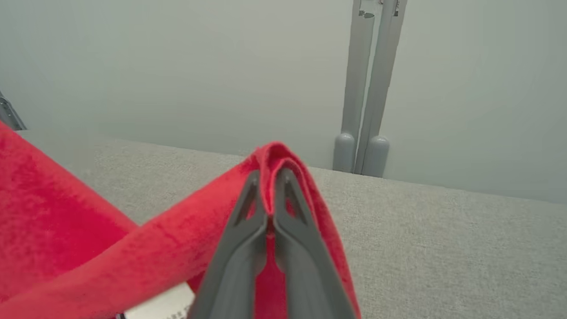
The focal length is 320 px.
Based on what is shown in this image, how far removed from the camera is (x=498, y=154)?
604mm

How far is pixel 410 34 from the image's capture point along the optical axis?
513mm

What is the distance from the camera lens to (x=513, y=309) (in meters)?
0.25

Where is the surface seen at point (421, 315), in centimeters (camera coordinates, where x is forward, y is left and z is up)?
(24.8, -10.3, -11.7)

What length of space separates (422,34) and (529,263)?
0.36 m

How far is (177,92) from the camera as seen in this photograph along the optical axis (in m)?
0.69

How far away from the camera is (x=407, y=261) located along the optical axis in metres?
0.29

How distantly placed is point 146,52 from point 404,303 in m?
0.64

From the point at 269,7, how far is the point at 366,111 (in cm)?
26.1

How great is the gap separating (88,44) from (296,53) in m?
0.47

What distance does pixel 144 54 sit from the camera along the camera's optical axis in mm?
649

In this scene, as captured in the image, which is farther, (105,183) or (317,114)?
(317,114)

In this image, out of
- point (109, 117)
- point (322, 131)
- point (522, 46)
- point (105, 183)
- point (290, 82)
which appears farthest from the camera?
point (109, 117)

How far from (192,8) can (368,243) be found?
0.51m

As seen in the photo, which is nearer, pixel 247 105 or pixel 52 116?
pixel 247 105

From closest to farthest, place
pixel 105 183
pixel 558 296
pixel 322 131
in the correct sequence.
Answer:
pixel 558 296
pixel 105 183
pixel 322 131

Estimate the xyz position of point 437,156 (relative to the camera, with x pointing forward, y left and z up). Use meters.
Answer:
(0.641, -0.297, 0.006)

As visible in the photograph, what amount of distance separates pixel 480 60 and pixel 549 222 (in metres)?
0.29

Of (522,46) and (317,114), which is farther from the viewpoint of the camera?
(317,114)

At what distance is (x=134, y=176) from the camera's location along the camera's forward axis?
0.37 meters

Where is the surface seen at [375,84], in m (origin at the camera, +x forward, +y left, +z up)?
(0.579, -0.164, 0.134)

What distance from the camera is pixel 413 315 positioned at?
24.7 centimetres

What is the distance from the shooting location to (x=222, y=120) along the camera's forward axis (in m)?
0.71
